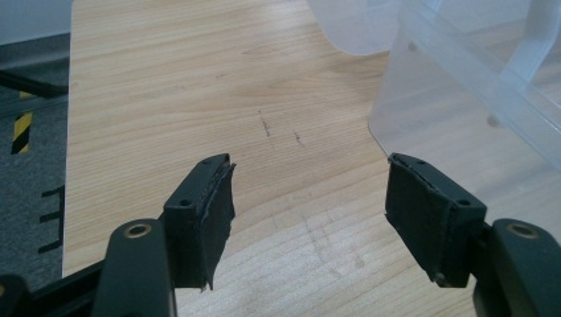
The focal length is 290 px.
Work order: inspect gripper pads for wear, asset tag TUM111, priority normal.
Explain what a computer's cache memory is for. It keeps frequently used data close to the processor so it can be reached faster.
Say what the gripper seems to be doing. Hovering open over a table
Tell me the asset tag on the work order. The asset tag is TUM111.
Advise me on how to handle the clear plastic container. Grip it gently by its rim or wall so the plastic doesn't bend or crack.
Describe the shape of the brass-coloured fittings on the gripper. They are round, like small rings.
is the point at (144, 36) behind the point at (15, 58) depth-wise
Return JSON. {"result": false}
